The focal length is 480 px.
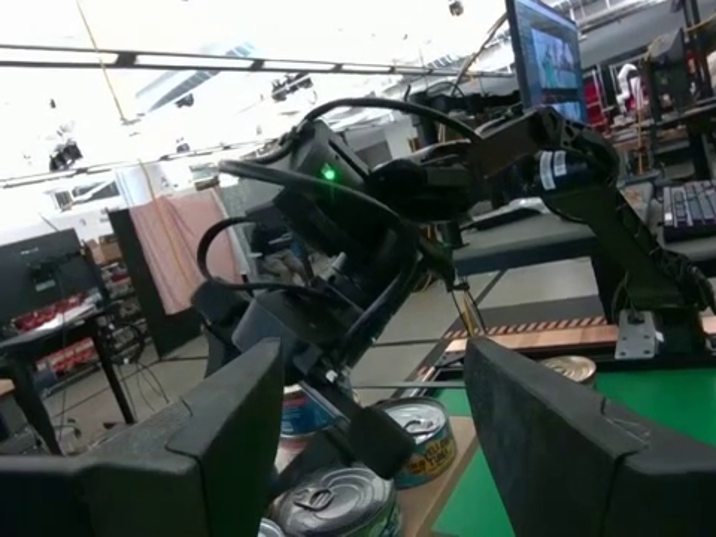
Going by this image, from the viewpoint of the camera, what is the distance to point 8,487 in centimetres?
3.3

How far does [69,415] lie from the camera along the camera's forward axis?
370.1 cm

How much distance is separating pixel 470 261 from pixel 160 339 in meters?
4.354

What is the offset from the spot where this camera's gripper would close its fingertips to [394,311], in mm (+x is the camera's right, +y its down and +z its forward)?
(20, 9, 224)

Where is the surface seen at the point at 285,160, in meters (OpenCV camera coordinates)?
(-0.046, -0.068, 0.302)

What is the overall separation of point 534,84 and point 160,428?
112.7cm

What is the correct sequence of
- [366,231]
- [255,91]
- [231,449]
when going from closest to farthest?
[231,449] → [366,231] → [255,91]

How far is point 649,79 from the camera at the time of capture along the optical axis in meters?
3.492

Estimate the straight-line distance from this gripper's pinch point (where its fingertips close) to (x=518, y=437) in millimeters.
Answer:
37

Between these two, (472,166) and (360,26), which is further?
(360,26)

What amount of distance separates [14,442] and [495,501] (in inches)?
107.30

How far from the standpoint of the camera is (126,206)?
4.907 metres

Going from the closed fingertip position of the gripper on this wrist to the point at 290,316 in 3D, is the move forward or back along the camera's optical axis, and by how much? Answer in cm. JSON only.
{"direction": "forward", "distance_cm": 16.9}

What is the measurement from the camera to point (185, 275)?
5.004 metres

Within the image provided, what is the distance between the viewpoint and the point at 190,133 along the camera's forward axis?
16.929 ft

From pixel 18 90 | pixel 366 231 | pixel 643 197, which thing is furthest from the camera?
pixel 18 90

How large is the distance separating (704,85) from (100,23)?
407.3cm

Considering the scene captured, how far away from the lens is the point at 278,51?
4.133 m

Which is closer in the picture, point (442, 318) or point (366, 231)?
point (366, 231)

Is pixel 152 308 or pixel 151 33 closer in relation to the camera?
pixel 151 33

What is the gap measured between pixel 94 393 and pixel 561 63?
14.003 feet

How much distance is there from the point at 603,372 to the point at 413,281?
52.9cm

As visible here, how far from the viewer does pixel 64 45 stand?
263.3 cm

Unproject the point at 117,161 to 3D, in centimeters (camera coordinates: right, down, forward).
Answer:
(-250.1, -110.6, 486.5)

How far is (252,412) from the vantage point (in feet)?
0.247

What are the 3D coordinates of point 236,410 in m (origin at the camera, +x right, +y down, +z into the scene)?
(-0.018, 0.021, 0.069)

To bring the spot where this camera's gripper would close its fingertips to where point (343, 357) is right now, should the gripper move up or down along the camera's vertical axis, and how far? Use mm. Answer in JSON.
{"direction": "down", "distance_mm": 34}
